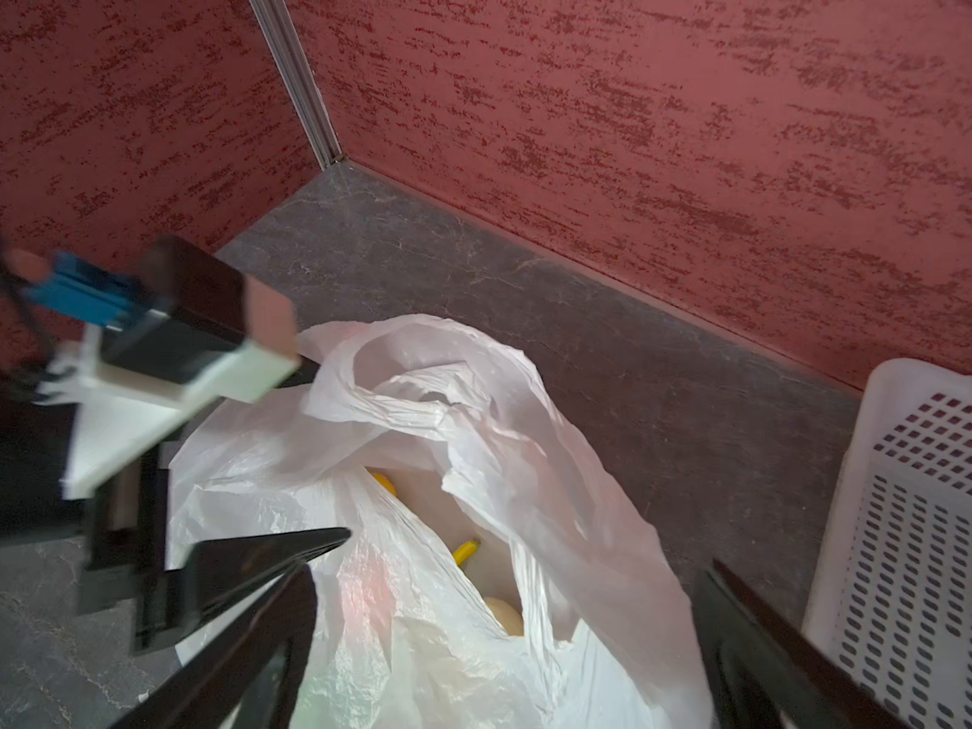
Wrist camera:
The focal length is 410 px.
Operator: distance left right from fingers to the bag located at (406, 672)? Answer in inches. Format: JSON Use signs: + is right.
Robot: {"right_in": -2.6}
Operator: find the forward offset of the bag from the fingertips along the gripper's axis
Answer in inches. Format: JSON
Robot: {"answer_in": 4.1}
